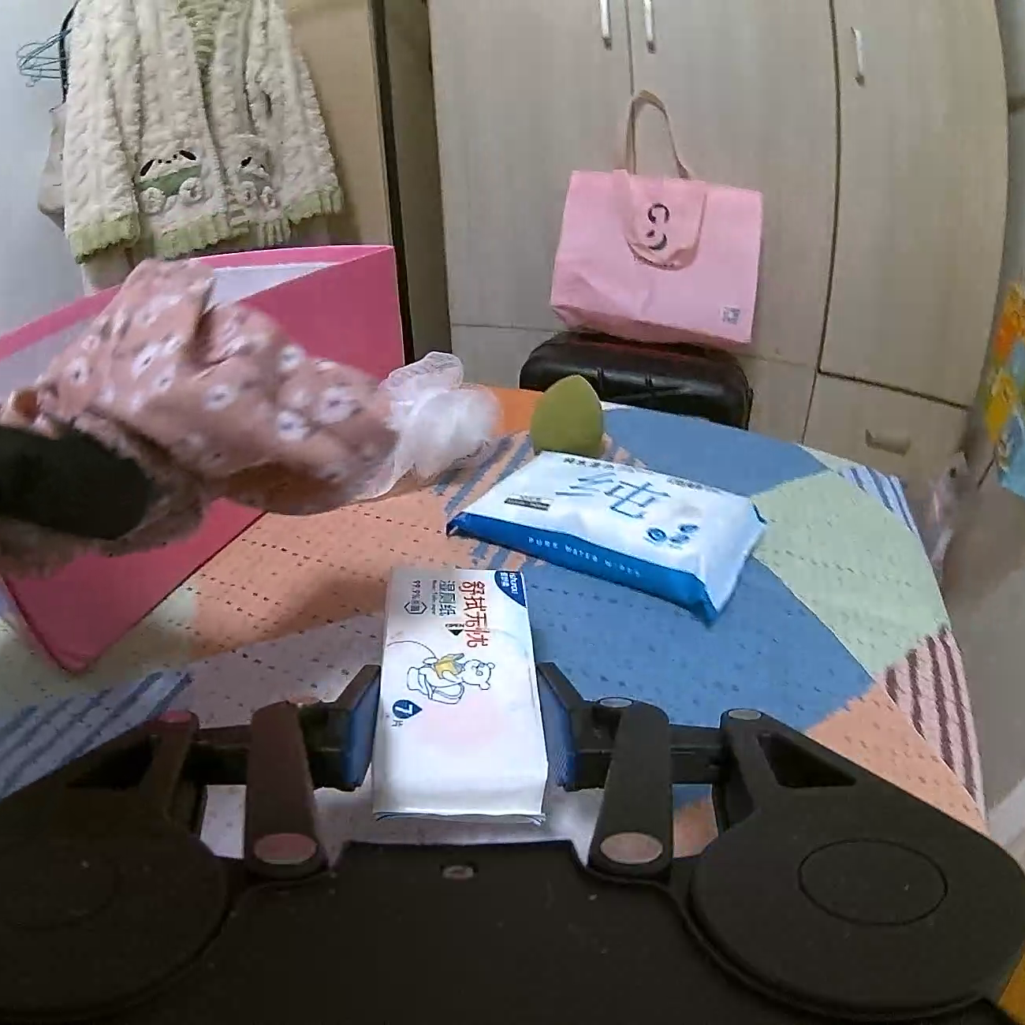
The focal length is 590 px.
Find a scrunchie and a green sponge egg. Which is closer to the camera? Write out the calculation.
Scrunchie: pixel (214, 411), depth ~ 9.6 cm
Green sponge egg: pixel (567, 415), depth ~ 30.2 cm
Depths: 9.6 < 30.2
Answer: scrunchie
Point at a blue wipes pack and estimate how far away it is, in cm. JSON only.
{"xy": [609, 521], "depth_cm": 23.0}
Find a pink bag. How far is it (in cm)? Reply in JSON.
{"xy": [656, 253], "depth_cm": 76.2}
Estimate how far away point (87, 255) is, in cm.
73.4
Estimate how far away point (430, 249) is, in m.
1.054
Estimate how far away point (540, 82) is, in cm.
74.4
